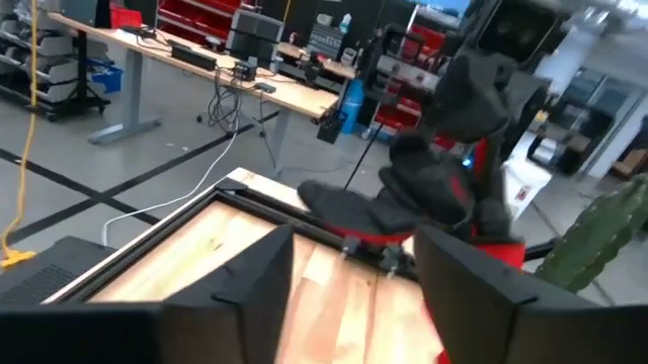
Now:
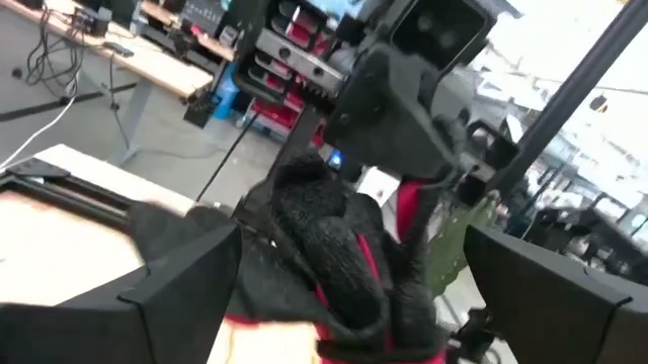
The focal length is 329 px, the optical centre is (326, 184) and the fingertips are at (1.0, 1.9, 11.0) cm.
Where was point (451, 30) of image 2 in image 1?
[528, 30]
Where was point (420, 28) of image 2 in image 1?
[499, 33]
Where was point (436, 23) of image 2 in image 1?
[514, 27]
